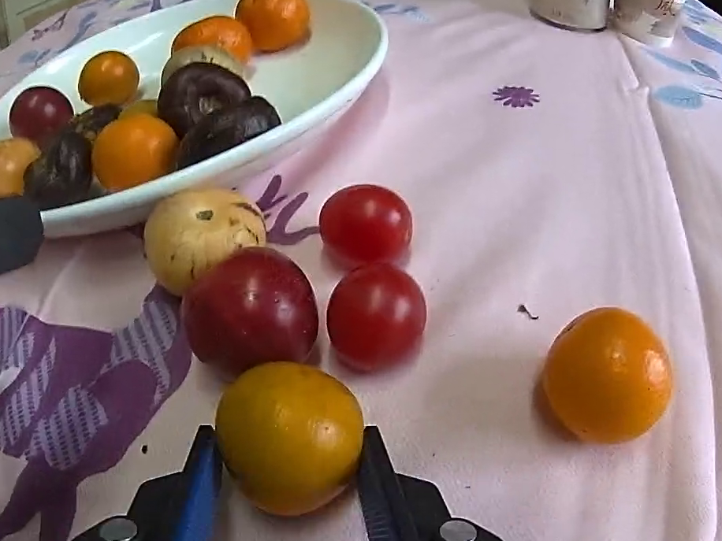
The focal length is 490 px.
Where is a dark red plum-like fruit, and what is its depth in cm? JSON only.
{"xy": [251, 308], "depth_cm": 12.5}
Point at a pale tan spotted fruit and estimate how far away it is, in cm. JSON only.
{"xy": [203, 237], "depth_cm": 14.6}
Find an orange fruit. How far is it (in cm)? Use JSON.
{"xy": [608, 372], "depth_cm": 10.1}
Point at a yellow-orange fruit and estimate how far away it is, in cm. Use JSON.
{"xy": [290, 435], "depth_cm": 10.5}
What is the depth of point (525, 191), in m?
0.176
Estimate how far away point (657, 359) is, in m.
0.097
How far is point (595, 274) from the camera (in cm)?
14.7
